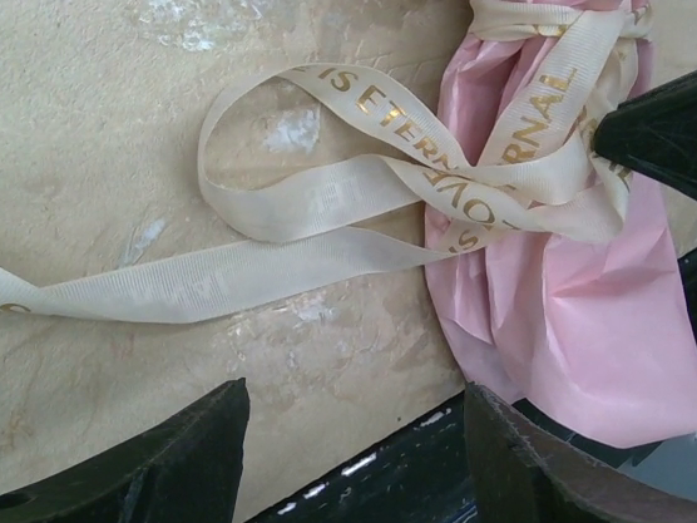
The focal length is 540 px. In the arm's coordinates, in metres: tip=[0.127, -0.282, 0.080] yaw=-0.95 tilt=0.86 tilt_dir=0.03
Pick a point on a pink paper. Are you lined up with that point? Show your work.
Pink paper: at (558, 307)
Where the gripper would land if lowered straight down: (259, 342)
Error right in the image ≈ 0.105 m
Error up in the image ≈ 0.014 m
Image right, in the arm's axes = (cos(yaw), sin(yaw)) = (cos(-0.95), sin(-0.95)) = (0.582, -0.813)
Image up, in the arm's axes = (-sin(yaw), cos(yaw)) = (0.813, 0.582)
Move = error right × image right + error up × image up = 0.105 × (0.582, -0.813) + 0.014 × (0.813, 0.582) = (0.072, -0.077) m
Goal = tip + move = (0.127, -0.282) + (0.072, -0.077) = (0.199, -0.359) m
Length of the move = √(0.072² + (-0.077)²) = 0.105 m
Lined up (within 0.02 m)? 0.105 ≥ 0.02, so no
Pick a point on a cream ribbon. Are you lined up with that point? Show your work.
Cream ribbon: at (540, 187)
Where the gripper would land if lowered straight down: (259, 342)
Error right in the image ≈ 0.077 m
Error up in the image ≈ 0.059 m
Image right, in the arm's axes = (cos(yaw), sin(yaw)) = (cos(-0.95), sin(-0.95)) = (0.582, -0.813)
Image up, in the arm's axes = (-sin(yaw), cos(yaw)) = (0.813, 0.582)
Move = error right × image right + error up × image up = 0.077 × (0.582, -0.813) + 0.059 × (0.813, 0.582) = (0.093, -0.028) m
Goal = tip + move = (0.127, -0.282) + (0.093, -0.028) = (0.220, -0.310) m
Length of the move = √(0.093² + (-0.028)²) = 0.097 m
Lined up (within 0.02 m)? 0.097 ≥ 0.02, so no
